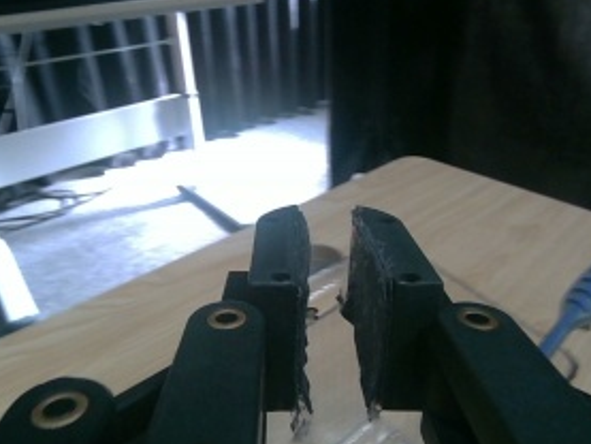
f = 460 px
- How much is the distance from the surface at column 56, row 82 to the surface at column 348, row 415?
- As the crow flies, the surface at column 56, row 82 to the surface at column 348, row 415 is 1827 mm.
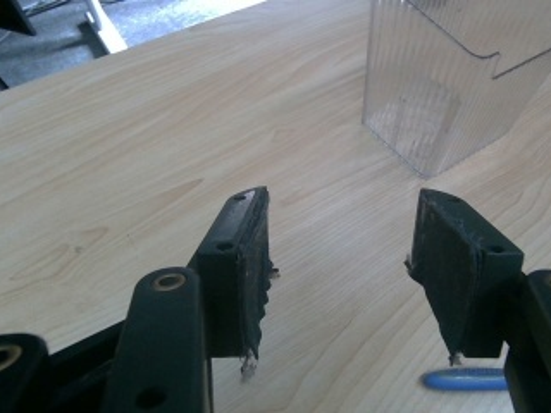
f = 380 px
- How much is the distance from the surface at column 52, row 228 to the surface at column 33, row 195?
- As the crow flies, the surface at column 52, row 228 to the surface at column 33, row 195 is 36 mm.
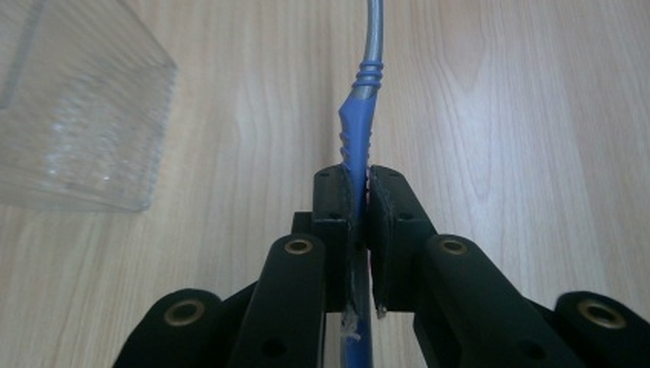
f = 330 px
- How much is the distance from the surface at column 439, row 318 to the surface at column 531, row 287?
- As the crow flies, the surface at column 439, row 318 to the surface at column 531, row 287 is 108 mm.
